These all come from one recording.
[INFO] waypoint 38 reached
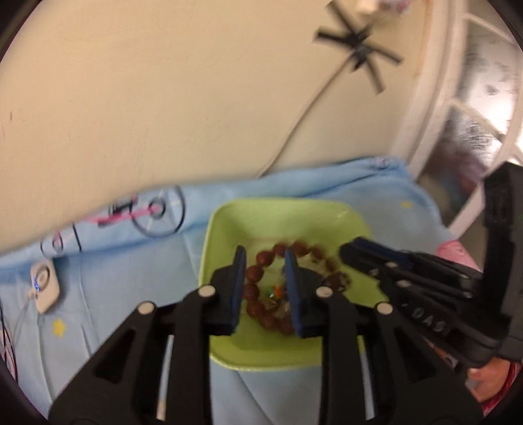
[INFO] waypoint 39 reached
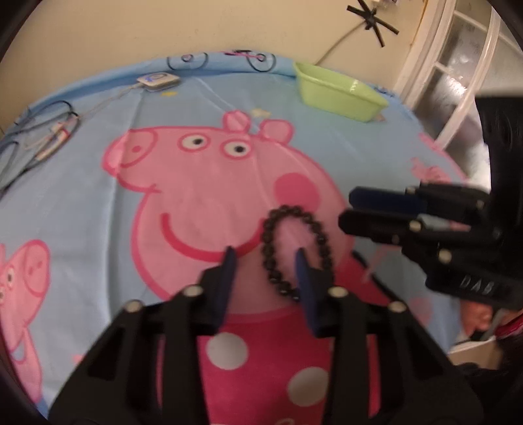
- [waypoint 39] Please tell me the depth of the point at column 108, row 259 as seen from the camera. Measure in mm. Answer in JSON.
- {"value_mm": 105}
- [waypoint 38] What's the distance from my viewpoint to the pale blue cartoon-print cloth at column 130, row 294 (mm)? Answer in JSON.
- {"value_mm": 171}
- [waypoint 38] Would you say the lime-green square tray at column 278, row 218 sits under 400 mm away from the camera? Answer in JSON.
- {"value": true}
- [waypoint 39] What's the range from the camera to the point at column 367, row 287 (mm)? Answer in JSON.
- {"value_mm": 129}
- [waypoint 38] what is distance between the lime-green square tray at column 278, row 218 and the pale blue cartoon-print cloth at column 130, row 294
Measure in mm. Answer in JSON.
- {"value_mm": 195}
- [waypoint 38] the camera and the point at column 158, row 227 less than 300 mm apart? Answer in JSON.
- {"value": true}
